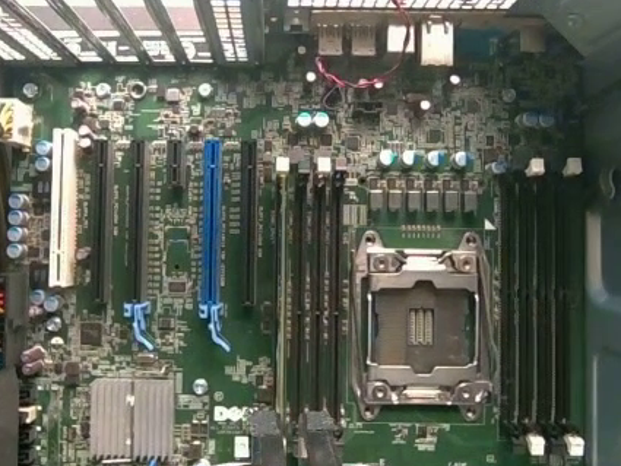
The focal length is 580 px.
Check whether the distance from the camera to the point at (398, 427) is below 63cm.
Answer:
Yep.
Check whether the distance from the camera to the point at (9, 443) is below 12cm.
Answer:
Nope.
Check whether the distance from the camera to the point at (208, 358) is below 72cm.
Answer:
Yep.
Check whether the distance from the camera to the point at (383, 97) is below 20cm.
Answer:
Nope.
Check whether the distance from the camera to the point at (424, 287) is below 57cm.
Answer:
Yep.
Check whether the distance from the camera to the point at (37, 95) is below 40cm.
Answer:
Yep.
